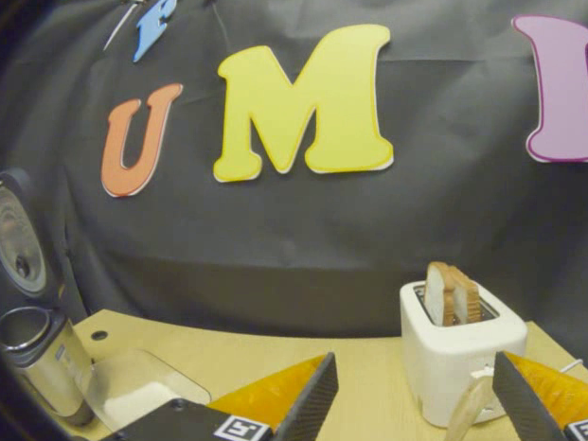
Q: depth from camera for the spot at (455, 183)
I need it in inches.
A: That's 16.4 in.
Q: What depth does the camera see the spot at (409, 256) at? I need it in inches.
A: The depth is 18.6 in.
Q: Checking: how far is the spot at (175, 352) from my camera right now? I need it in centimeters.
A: 58.7 cm from the camera.
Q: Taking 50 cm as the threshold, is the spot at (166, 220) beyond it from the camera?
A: yes
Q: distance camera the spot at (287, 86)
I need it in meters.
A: Roughly 0.522 m from the viewpoint.
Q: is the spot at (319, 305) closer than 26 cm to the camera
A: no
